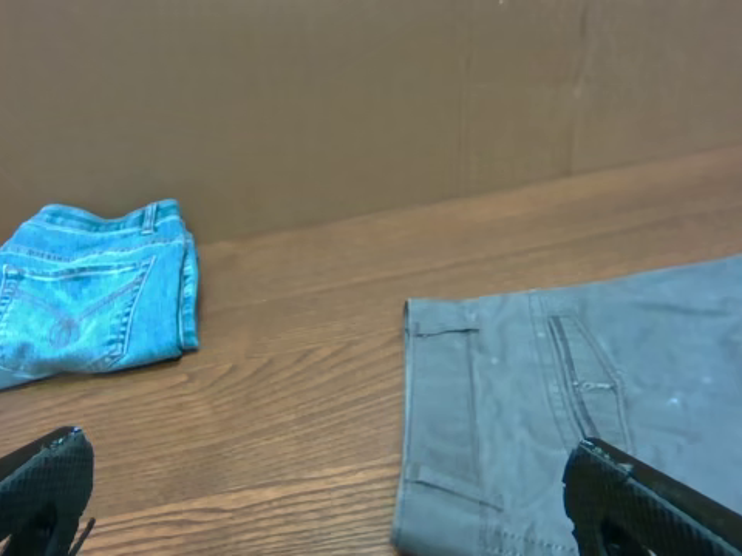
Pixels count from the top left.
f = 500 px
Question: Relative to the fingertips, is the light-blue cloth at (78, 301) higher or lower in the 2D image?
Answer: higher

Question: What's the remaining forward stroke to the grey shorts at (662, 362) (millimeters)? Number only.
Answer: 208

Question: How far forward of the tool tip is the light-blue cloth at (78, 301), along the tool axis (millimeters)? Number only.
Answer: 325

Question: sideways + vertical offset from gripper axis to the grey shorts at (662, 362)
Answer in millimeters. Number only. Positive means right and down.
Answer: 223, 127

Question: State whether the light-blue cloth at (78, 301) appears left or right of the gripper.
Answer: left

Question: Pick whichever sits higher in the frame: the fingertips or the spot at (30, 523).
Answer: the fingertips

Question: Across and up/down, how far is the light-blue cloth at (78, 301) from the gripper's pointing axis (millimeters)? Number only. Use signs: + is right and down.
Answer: -231, 145

